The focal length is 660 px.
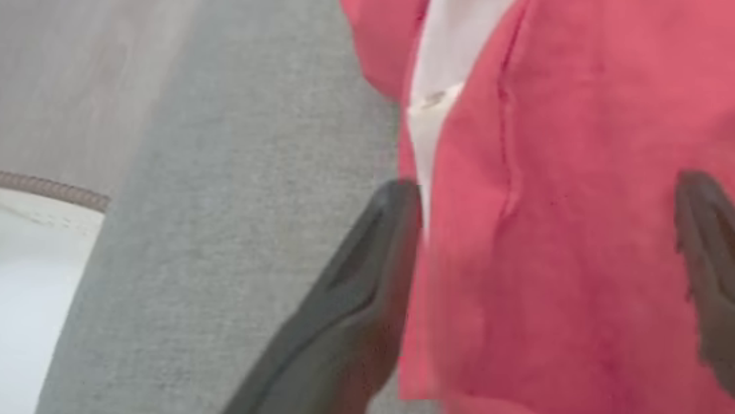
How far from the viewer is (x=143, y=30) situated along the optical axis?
797 mm

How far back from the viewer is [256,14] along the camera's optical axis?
26.6cm

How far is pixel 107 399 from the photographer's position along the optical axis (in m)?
0.23

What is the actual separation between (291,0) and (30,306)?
0.40 meters

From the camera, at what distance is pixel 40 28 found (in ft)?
2.75

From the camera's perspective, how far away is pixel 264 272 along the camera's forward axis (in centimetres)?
22.0

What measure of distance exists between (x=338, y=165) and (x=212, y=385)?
74mm

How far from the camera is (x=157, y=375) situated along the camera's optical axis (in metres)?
0.22

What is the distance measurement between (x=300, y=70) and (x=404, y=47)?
74 mm

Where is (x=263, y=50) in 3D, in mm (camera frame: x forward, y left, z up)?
(258, 38, 59)

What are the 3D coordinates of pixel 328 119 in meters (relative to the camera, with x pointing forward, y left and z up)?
(0.233, 0.013, 0.030)

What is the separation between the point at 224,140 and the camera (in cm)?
24.8

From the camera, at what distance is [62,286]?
56.9 cm

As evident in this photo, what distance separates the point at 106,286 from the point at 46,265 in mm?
365

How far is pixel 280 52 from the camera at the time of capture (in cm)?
25.4

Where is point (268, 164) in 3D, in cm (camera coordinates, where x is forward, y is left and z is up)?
(23.6, 3.2, 1.5)
